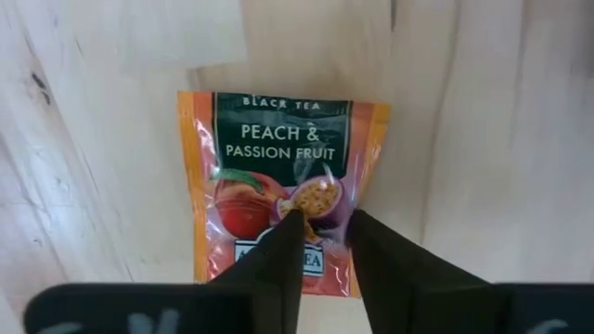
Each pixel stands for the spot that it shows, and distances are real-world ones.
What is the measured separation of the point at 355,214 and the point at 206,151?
47 millimetres

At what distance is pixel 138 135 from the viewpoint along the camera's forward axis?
0.08 meters

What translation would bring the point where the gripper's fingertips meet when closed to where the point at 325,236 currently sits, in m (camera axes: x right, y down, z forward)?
(-0.002, 0.001, -0.018)

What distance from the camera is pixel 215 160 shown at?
0.08m

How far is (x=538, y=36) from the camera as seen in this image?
0.222 feet

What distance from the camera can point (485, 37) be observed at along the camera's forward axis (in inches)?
2.70

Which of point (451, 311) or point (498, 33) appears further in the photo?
point (498, 33)

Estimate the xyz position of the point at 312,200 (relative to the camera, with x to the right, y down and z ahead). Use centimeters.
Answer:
(0.4, 0.9, 8.6)

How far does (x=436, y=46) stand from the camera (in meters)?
0.07

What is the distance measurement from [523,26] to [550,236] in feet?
0.19

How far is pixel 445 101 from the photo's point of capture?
7.5 cm

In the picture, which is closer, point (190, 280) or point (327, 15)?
point (327, 15)

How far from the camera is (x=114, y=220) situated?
97mm

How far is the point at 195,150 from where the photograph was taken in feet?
0.27

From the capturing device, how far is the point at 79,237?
10.1 centimetres

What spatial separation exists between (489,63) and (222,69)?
64 millimetres

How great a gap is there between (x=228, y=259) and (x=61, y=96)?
0.07 metres

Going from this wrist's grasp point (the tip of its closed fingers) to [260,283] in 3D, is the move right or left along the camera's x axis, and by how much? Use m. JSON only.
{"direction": "left", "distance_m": 0.018}

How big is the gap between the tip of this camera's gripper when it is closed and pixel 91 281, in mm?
88

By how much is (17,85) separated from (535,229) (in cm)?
15.1

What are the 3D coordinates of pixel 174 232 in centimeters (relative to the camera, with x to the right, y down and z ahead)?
(-3.9, 2.0, 9.6)

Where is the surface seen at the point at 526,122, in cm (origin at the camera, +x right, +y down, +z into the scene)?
(5.8, -1.2, 7.5)

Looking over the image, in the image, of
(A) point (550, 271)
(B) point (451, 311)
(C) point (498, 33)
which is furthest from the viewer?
(A) point (550, 271)

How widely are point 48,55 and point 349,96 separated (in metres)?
0.08

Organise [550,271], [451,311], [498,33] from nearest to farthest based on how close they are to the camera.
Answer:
[451,311] < [498,33] < [550,271]

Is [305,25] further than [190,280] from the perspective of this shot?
No

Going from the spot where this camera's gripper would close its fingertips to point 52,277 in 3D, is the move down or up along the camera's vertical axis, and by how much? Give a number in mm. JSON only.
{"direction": "down", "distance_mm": 21}
